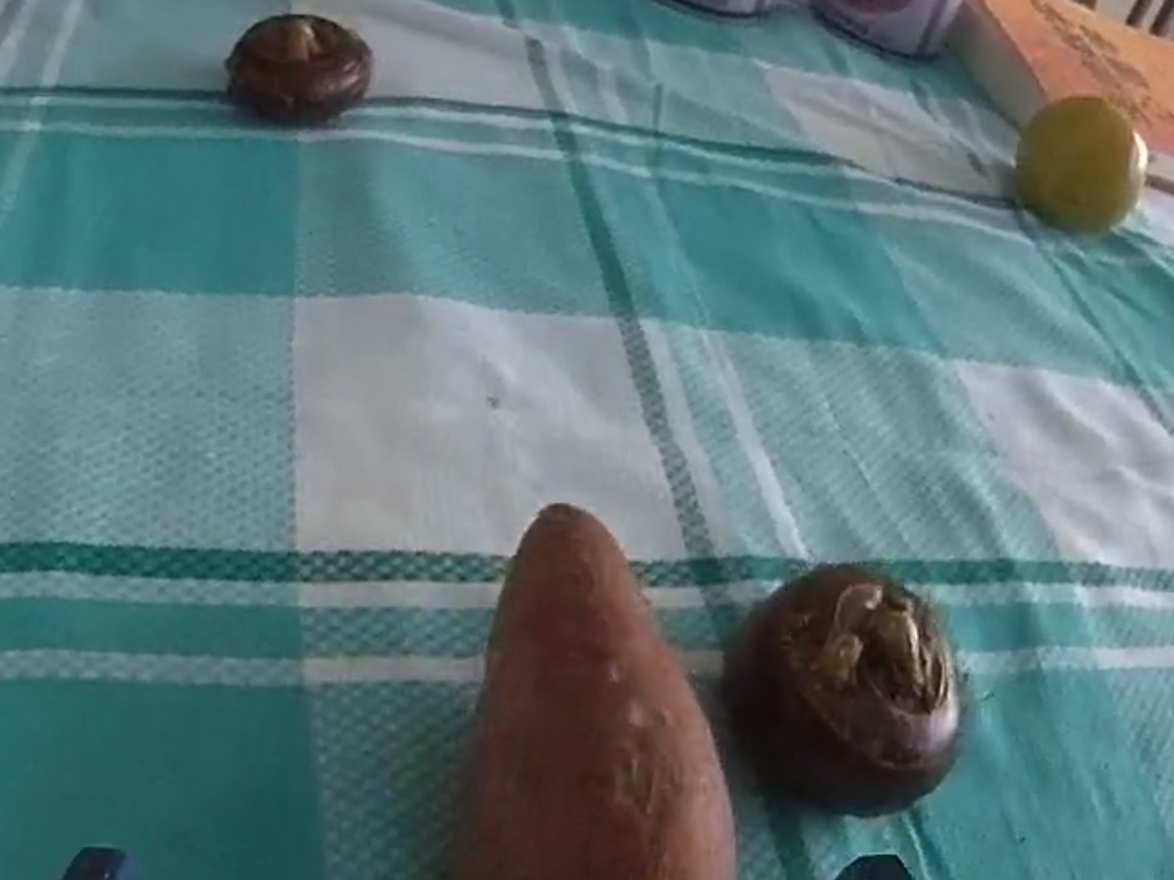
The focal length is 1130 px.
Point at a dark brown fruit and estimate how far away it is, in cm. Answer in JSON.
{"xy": [841, 695], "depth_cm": 17.8}
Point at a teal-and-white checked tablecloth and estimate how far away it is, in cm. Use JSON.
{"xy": [205, 385], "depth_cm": 22.8}
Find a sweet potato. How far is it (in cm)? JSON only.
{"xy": [598, 798], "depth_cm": 14.5}
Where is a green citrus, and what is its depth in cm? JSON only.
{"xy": [1083, 157], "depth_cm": 34.0}
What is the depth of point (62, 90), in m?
0.293
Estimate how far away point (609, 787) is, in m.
0.145
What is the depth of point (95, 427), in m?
0.215
